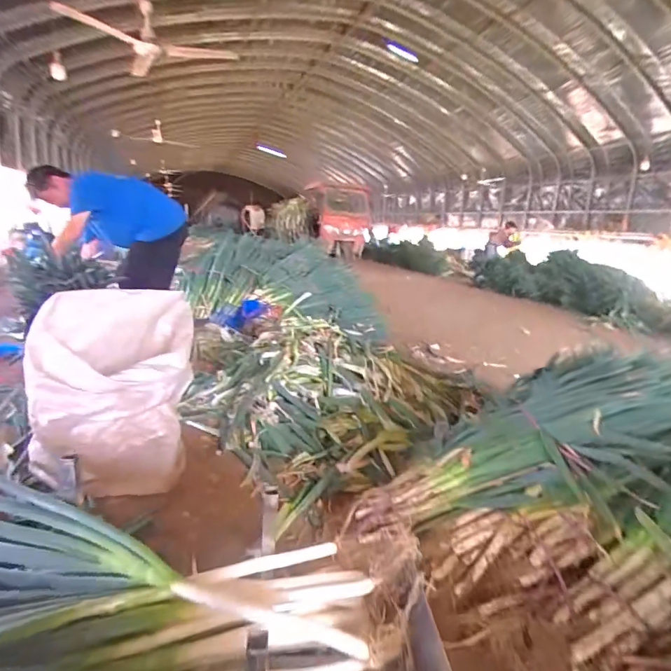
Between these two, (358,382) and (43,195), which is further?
(43,195)

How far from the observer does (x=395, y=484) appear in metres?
1.213

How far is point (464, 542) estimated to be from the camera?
1.028 m

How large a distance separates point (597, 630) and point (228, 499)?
1007mm

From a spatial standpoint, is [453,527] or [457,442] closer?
[453,527]

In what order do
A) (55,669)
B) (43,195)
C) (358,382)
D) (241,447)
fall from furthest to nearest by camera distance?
1. (43,195)
2. (358,382)
3. (241,447)
4. (55,669)

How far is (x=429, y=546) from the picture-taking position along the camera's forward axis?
1.036 m

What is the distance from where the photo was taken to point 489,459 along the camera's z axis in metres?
1.086

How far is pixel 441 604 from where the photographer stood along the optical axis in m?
0.972

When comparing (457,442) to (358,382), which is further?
(358,382)

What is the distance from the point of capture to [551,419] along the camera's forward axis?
1.063 meters

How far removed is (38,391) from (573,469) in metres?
1.400

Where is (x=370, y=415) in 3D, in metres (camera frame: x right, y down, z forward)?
(0.153, 0.347, 1.758)

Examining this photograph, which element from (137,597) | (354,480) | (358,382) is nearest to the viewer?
(137,597)

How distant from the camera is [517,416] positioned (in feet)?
3.771

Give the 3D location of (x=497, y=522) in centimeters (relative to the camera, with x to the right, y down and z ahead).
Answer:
(41.1, 47.4, 103.1)

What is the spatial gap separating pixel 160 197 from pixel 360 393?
5.053 ft

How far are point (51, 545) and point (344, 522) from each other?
773 mm

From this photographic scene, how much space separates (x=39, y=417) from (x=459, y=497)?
119.8cm

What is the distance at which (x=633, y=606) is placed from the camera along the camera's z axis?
0.817 metres

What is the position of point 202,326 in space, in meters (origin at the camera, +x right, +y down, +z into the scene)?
(-0.750, -0.053, 2.297)

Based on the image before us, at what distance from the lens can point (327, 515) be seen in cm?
127.1

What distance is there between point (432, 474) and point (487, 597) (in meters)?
0.309
